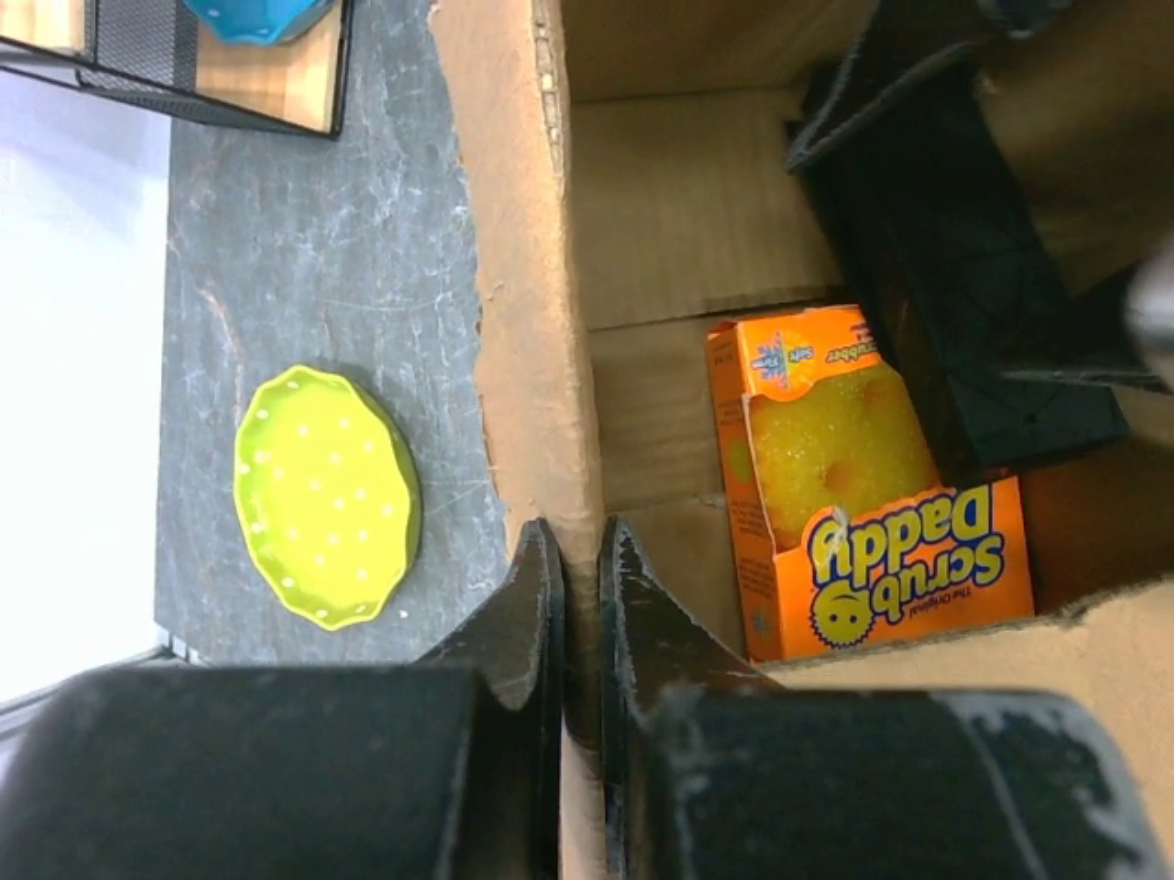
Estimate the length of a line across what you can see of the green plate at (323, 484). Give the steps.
Physical size ≈ 19.3 cm
Edge pixels: (291, 369), (362, 619)
Apparent size = sqrt((362 - 291)^2 + (619 - 369)^2) = 260 px
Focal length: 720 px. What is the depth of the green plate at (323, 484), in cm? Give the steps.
Distance = focal length * physical size / apparent size = 720 * 19.3 / 260 = 53.4 cm
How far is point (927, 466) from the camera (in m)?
0.264
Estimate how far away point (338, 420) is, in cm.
52.9
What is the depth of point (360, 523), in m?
0.531
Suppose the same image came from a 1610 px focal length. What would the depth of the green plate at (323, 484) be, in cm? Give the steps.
Distance = focal length * physical size / apparent size = 1610 * 19.3 / 260 = 119.5 cm
